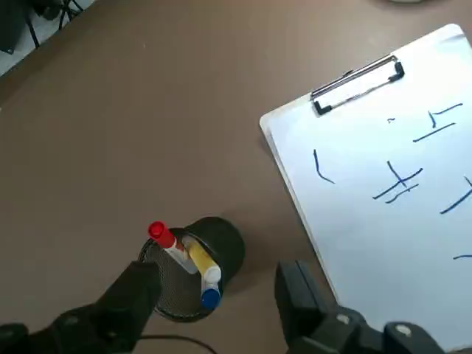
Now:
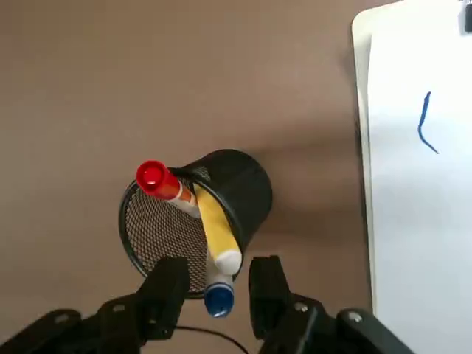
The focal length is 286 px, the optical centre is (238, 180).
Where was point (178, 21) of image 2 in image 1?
[155, 144]
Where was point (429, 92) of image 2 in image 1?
[314, 149]
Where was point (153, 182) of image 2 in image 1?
[157, 233]
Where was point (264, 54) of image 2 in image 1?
[213, 151]
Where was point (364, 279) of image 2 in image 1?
[326, 287]
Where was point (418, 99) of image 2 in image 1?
[310, 155]
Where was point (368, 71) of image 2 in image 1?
[277, 146]
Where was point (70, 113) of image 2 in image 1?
[85, 222]
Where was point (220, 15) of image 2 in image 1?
[181, 135]
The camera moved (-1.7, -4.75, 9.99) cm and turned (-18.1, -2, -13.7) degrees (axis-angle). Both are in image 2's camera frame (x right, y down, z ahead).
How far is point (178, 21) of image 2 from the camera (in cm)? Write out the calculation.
Same point in image 1: (155, 144)
Lens distortion: small
With the camera's turn undone = (155, 144) rotated by (18.1, 2, 13.7) degrees = (181, 26)
Disparity in y = 26 - 21 = 5 px, too small to triangulate
Depth by eye ≈ 23.9 cm
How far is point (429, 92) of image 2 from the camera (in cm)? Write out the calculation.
Same point in image 1: (314, 149)
Lens distortion: small
With the camera's turn undone = (314, 149) rotated by (18.1, 2, 13.7) degrees = (348, 74)
Disparity in x = 348 - 429 = -81 px
Pixels from centre = 348 - 238 = 110 px
Depth = (focal length · move right - pixels from centre · move ahead) / disparity = (286 · (-1.7) - 110 · 9.99) / (-81) = (-486.2 - 1098.9) / (-81) = -1585.1 / (-81) = 19.6 cm
